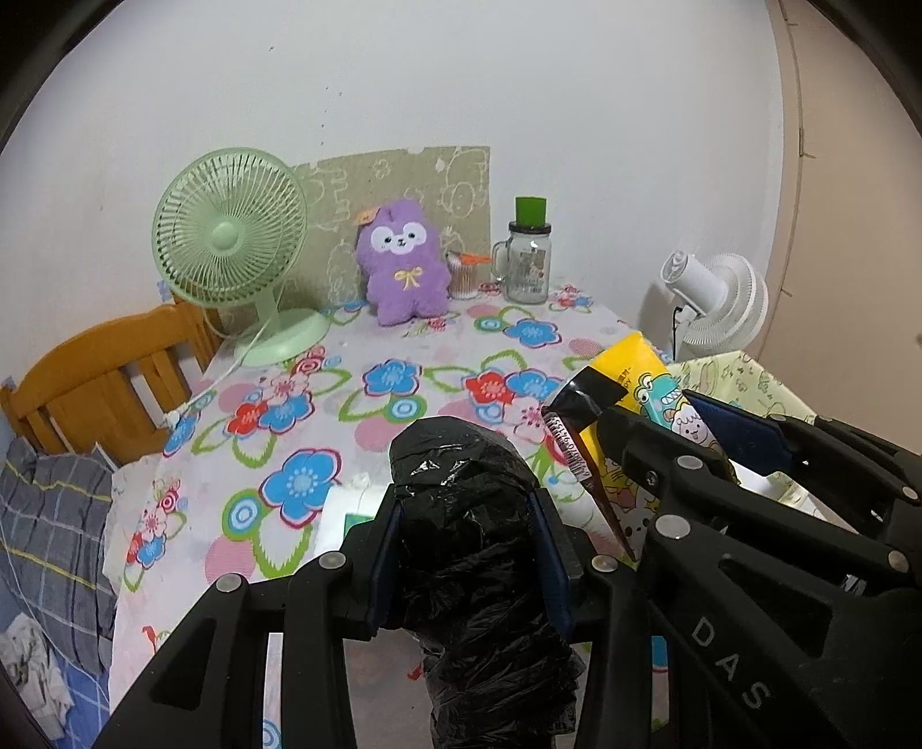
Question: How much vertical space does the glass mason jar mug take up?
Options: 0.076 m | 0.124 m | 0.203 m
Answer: 0.124 m

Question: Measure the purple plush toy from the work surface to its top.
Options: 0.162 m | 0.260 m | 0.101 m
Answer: 0.162 m

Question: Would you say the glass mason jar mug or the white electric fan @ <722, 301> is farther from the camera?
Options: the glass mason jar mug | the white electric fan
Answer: the white electric fan

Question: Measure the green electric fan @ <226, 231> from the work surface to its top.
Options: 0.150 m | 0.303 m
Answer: 0.303 m

